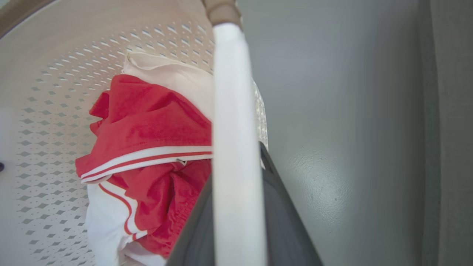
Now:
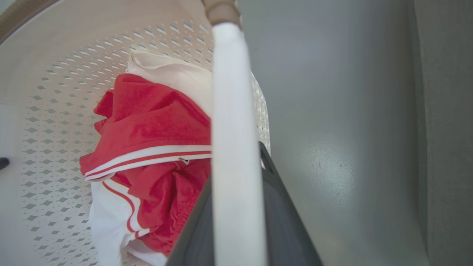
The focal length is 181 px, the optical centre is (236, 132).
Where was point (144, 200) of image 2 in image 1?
moved
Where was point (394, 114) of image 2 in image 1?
[416, 150]
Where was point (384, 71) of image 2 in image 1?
[406, 94]
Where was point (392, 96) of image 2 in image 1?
[414, 126]
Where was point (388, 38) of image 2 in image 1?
[412, 53]
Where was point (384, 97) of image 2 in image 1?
[405, 127]
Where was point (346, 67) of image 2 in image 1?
[358, 85]
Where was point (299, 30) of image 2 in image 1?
[303, 33]
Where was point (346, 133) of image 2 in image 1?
[355, 168]
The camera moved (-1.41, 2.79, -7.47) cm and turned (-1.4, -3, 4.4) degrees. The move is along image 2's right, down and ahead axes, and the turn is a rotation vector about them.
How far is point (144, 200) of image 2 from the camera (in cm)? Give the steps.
In image 1: it moved, so can't triangulate
Estimated depth ~ 15.6 cm
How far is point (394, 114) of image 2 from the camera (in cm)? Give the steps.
In image 1: (416, 150)
Lens distortion: too large to triangulate
Estimated depth ~ 28.2 cm
